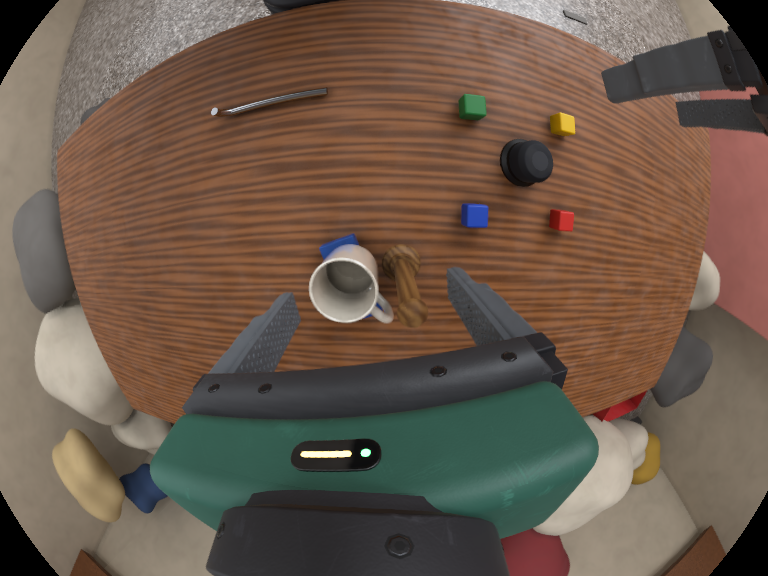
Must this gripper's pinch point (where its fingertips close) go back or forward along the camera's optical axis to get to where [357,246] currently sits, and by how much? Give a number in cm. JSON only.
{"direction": "forward", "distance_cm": 14.4}

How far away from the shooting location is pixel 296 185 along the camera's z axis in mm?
327

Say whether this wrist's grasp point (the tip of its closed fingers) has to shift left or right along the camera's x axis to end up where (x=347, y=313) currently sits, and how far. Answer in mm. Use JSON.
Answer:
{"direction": "left", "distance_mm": 34}

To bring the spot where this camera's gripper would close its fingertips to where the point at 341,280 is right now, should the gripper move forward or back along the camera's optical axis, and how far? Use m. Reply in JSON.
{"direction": "forward", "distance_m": 0.166}

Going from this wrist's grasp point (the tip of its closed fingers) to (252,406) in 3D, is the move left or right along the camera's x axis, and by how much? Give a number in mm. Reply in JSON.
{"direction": "left", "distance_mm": 27}

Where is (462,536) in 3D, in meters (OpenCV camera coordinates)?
(0.012, 0.038, 0.026)

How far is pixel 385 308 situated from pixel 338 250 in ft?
0.312

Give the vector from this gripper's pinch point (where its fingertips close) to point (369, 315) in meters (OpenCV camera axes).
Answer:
(-0.011, 0.034, 0.193)

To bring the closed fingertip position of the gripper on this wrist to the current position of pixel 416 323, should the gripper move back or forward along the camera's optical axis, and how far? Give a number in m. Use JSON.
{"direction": "forward", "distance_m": 0.029}

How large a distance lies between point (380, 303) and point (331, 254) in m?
0.093

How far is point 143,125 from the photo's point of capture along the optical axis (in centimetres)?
26.3

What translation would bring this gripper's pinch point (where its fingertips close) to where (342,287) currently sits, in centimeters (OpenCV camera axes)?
(-4.7, -0.6, 17.0)

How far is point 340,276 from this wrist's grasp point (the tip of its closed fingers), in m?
0.173

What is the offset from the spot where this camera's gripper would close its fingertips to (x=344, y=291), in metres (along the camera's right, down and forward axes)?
(-0.045, -0.001, 0.172)

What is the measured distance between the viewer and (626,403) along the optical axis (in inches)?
55.49

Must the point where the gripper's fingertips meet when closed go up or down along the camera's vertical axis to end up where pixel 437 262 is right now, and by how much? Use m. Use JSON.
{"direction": "up", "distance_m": 0.042}

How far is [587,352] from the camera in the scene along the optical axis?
1.454ft

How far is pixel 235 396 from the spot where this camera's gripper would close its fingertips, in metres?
0.128

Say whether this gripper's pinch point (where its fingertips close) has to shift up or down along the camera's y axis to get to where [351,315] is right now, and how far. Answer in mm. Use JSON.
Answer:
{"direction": "down", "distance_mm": 27}

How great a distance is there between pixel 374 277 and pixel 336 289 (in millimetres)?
99
